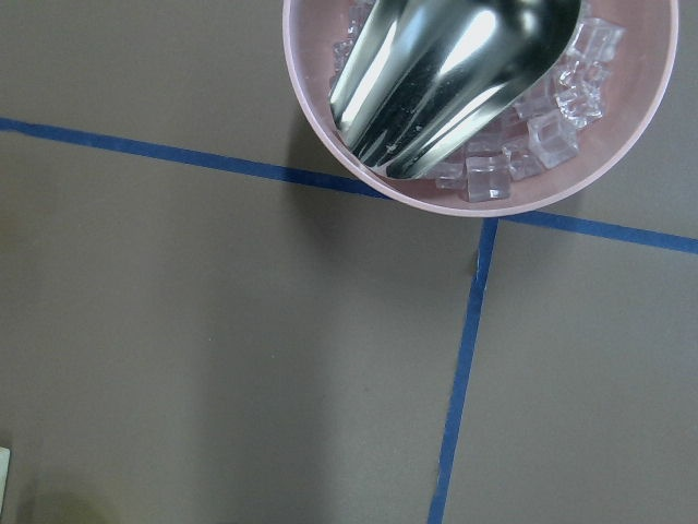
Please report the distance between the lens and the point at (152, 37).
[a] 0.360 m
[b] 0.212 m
[a]

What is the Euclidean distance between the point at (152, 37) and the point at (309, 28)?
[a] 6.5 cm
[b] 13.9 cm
[b]

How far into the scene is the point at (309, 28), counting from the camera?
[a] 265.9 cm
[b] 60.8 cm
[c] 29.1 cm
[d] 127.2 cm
[c]

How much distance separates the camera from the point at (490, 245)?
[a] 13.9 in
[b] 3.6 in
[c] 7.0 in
[a]

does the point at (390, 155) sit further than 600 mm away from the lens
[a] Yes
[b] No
[b]

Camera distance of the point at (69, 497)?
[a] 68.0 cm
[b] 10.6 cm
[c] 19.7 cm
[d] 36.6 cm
[d]

